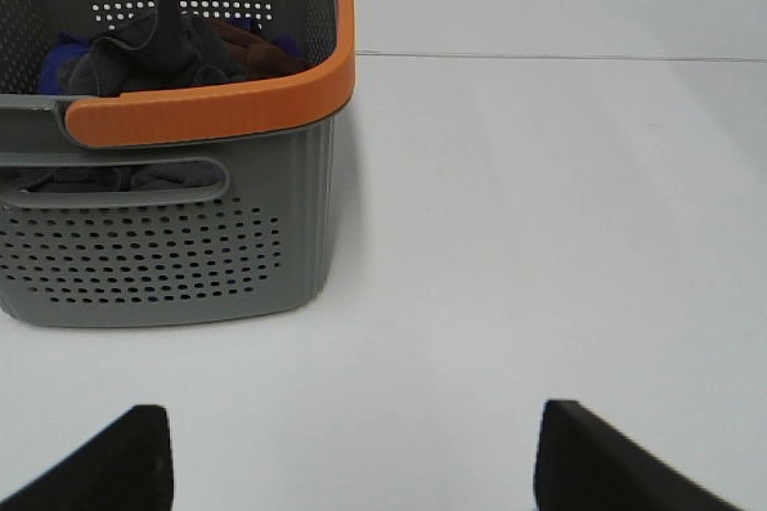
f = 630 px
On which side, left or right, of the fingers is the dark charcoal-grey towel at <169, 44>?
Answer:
left
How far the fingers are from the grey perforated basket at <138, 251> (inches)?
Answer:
11.5
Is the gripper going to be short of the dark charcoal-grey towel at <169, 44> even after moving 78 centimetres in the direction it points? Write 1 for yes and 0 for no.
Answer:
0
